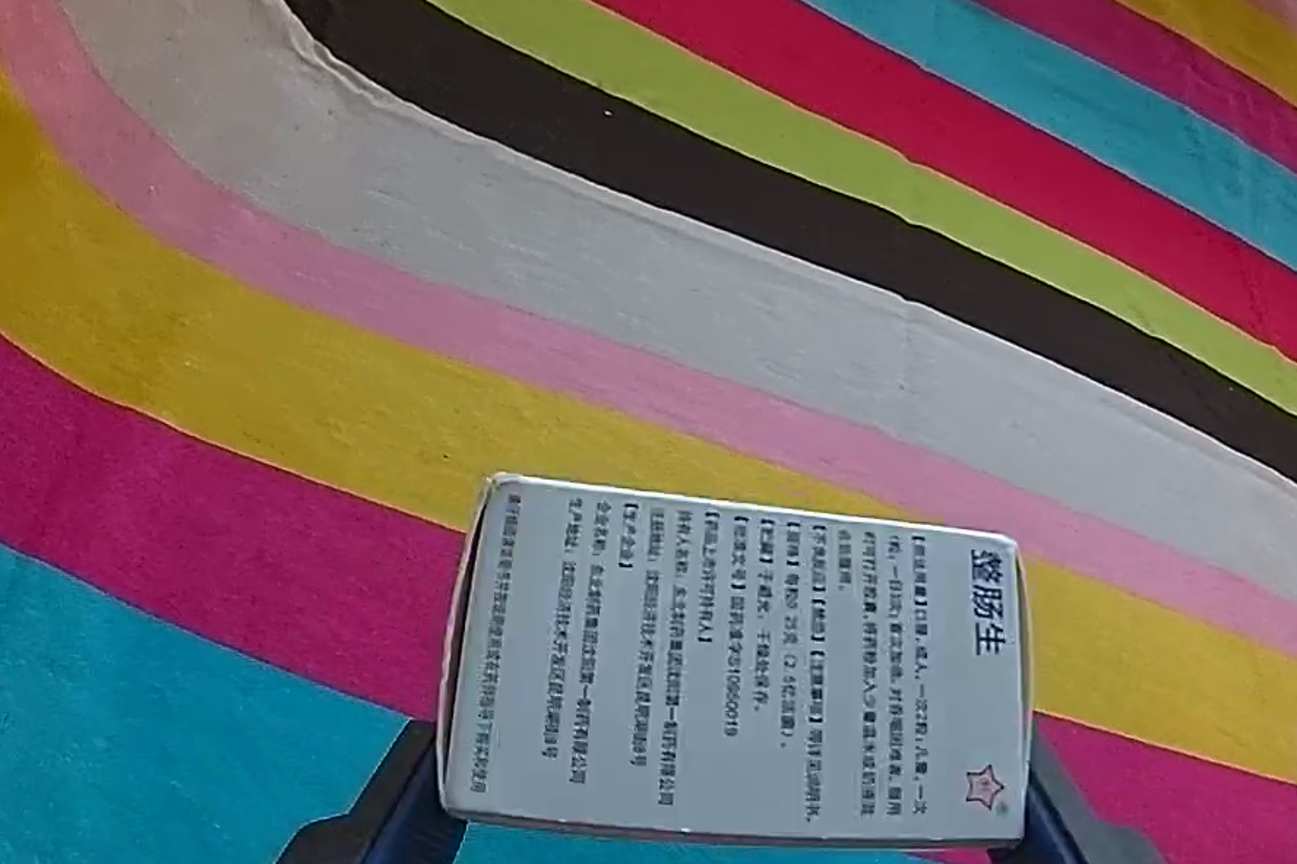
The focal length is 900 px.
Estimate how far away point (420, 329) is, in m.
0.201
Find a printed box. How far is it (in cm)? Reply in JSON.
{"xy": [736, 664], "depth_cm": 9.3}
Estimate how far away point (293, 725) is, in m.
0.145
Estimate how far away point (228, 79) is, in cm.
19.4
